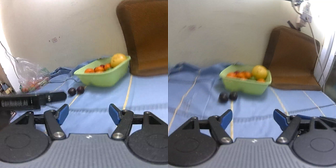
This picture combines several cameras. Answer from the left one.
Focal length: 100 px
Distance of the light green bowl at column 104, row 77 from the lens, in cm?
29.5
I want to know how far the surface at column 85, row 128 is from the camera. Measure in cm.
20.4
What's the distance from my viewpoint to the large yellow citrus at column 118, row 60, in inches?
13.2
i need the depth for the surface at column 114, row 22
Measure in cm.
32.3
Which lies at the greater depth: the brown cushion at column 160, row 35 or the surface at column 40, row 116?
brown cushion at column 160, row 35
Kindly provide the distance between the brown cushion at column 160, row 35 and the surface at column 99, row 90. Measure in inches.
11.8
